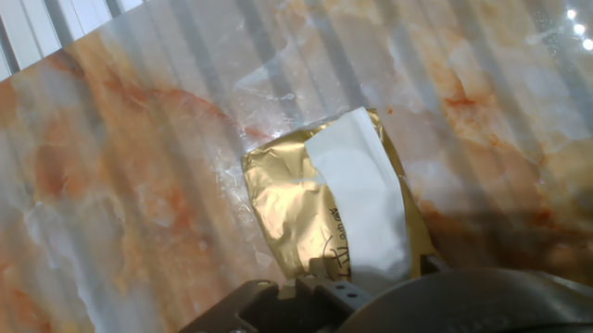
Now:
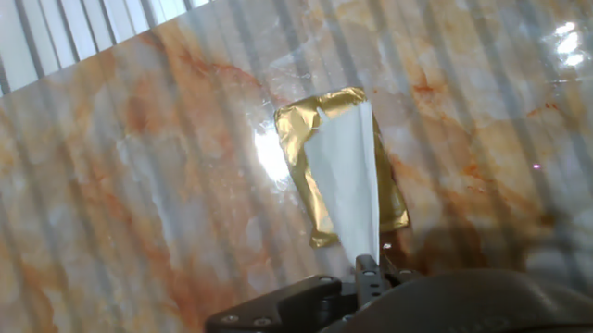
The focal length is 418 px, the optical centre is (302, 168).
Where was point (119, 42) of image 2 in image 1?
[21, 69]
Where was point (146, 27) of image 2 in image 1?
[58, 45]
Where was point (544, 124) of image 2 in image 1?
out of view
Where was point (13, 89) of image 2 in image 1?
out of view
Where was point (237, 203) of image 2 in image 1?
[201, 290]
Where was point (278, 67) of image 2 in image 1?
[247, 88]
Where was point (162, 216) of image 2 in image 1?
[93, 318]
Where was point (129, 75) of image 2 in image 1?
[35, 115]
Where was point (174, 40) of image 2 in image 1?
[97, 60]
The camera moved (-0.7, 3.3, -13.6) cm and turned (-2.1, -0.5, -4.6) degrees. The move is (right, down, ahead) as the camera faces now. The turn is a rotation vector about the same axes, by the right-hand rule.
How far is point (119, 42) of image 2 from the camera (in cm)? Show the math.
In image 1: (21, 69)
Lens distortion: small
Corrected for the turn = (21, 69) rotated by (2.1, 0.5, 4.6) degrees = (33, 31)
Shift in x = 33 - 119 = -86 px
Pixels from centre = 33 - 302 = -269 px
Depth = (focal length * move right - pixels from centre * move ahead) / shift = (418 * (-0.7) - (-269) * (-13.6)) / (-86) = (-292.6 - 3658.4) / (-86) = -3951 / (-86) = 45.9 cm
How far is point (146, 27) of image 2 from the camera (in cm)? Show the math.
In image 1: (58, 45)
Lens distortion: small
Corrected for the turn = (58, 45) rotated by (2.1, 0.5, 4.6) degrees = (71, 10)
Shift in x = 71 - 146 = -75 px
Pixels from centre = 71 - 302 = -231 px
Depth = (focal length * move right - pixels from centre * move ahead) / shift = (418 * (-0.7) - (-231) * (-13.6)) / (-75) = (-292.6 - 3141.6) / (-75) = -3434.2 / (-75) = 45.8 cm
